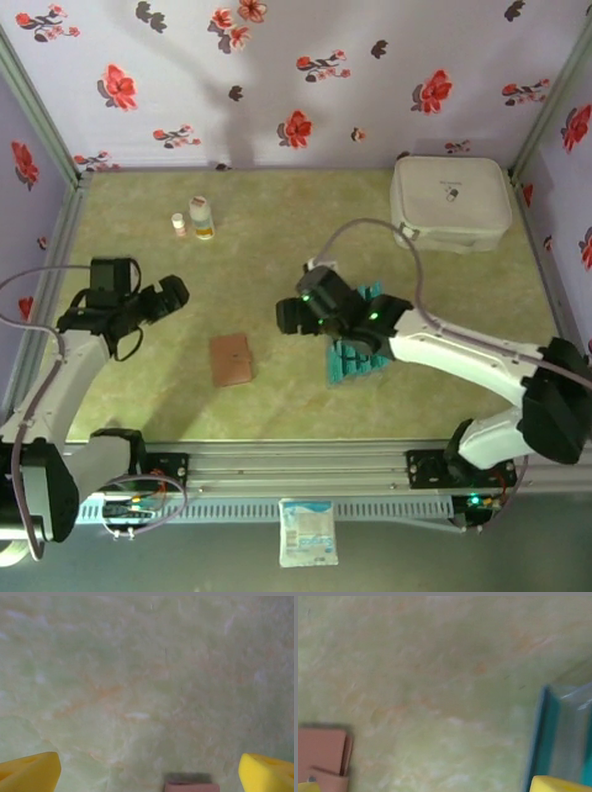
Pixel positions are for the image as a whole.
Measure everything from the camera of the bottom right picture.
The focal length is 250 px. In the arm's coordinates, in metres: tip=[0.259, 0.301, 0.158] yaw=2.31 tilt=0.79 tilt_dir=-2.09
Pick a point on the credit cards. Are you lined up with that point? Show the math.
Credit cards: pixel (590, 738)
Spot straight below the gripper: (471, 779)
Error right in the image ≈ 0.092 m
Error up in the image ≈ 0.028 m
Image right, in the arm's axes = (cos(yaw), sin(yaw)) = (cos(2.31), sin(2.31)) = (-0.674, 0.739)
Image up, in the arm's axes = (-sin(yaw), cos(yaw)) = (-0.739, -0.674)
Move = error right × image right + error up × image up = 0.092 × (-0.674, 0.739) + 0.028 × (-0.739, -0.674) = (-0.083, 0.049) m
New position = tip + move = (0.259, 0.301) + (-0.083, 0.049) = (0.176, 0.350) m
Length of the move = √((-0.083)² + 0.049²) = 0.096 m
Lined up (within 0.02 m)? 0.096 ≥ 0.02, so no
